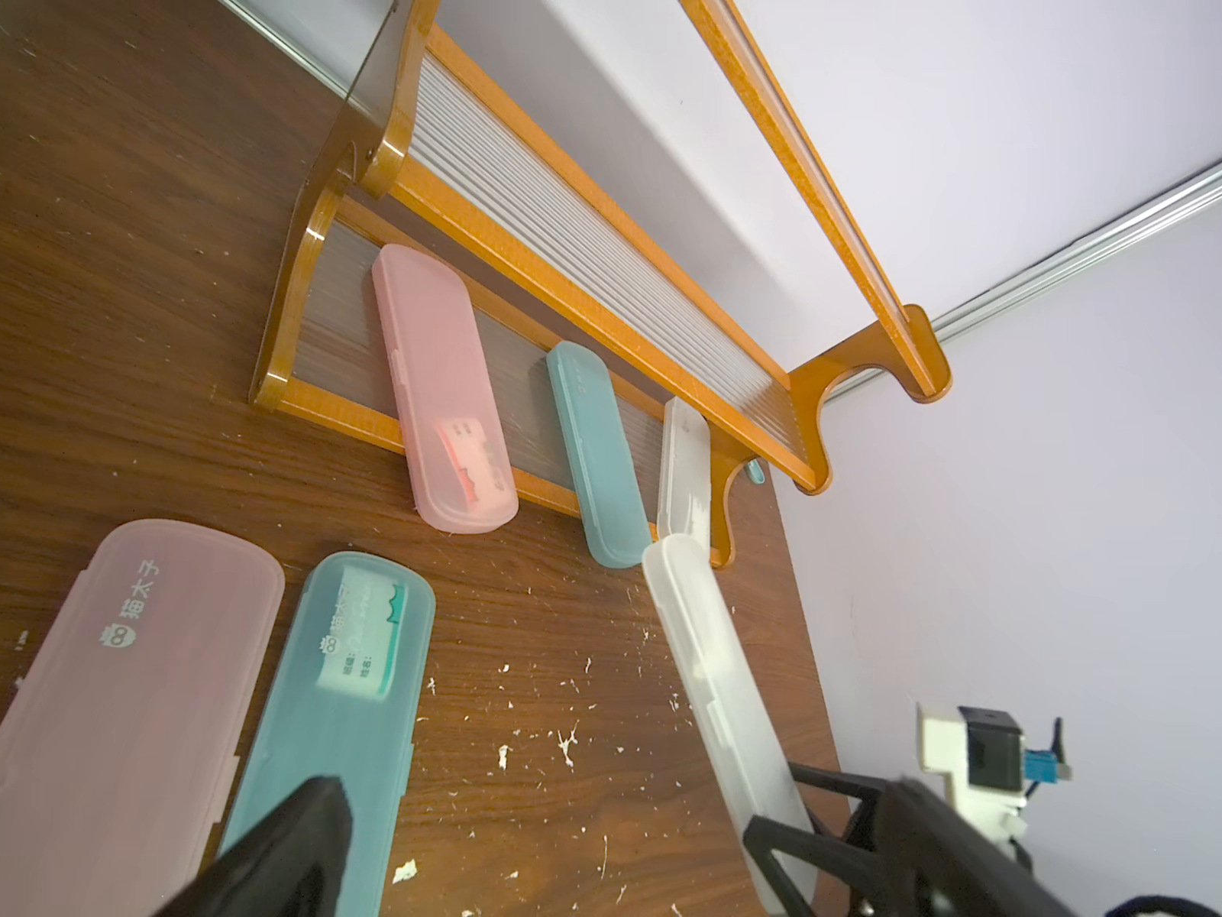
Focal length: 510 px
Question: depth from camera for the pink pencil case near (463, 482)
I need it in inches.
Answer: 14.1in.

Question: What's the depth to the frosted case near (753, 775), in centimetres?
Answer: 29.7cm.

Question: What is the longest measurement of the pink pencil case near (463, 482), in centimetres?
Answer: 22.5cm.

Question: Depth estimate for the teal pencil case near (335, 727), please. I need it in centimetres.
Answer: 27.1cm.

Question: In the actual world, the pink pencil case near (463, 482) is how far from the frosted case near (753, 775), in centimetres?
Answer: 25.3cm.

